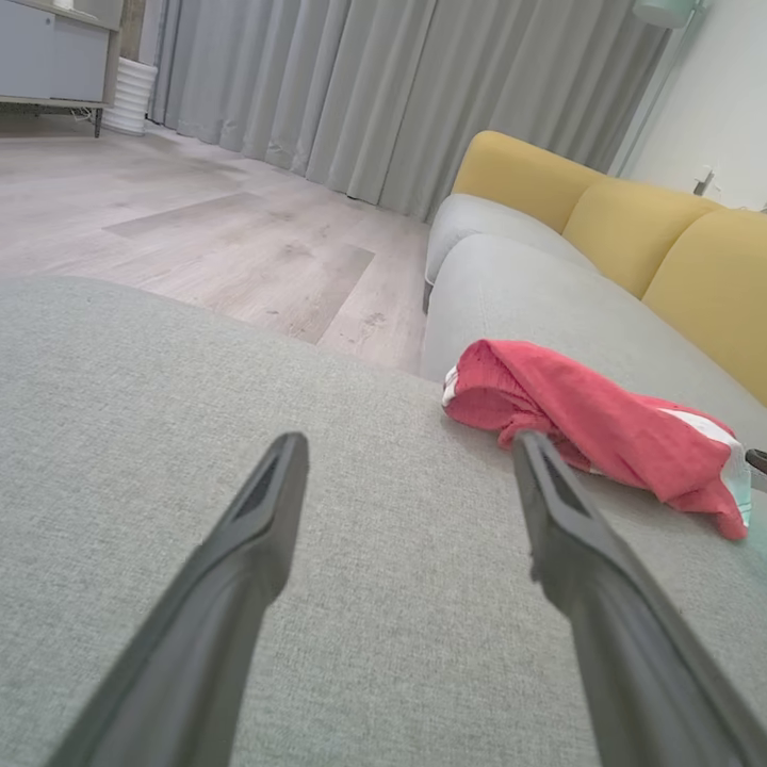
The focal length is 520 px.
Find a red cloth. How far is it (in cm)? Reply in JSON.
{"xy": [522, 387], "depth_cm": 33.3}
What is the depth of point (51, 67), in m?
1.987
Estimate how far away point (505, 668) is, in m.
0.205
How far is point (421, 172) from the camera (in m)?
3.429
